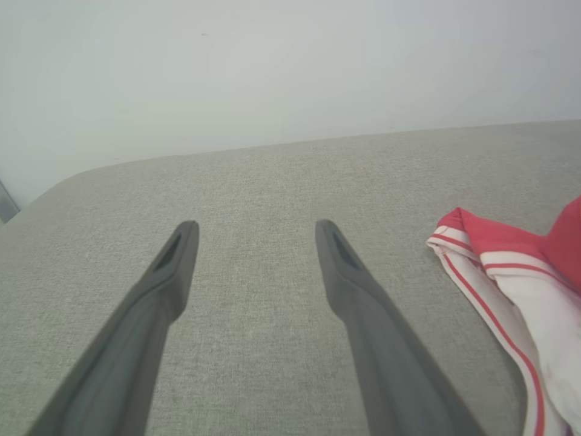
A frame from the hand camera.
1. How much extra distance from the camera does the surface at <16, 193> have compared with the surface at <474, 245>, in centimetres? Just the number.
51.4
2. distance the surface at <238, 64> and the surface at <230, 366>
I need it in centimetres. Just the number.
56.4
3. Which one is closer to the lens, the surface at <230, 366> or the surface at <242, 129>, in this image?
surface at <230, 366>
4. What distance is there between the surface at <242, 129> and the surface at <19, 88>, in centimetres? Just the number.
50.1
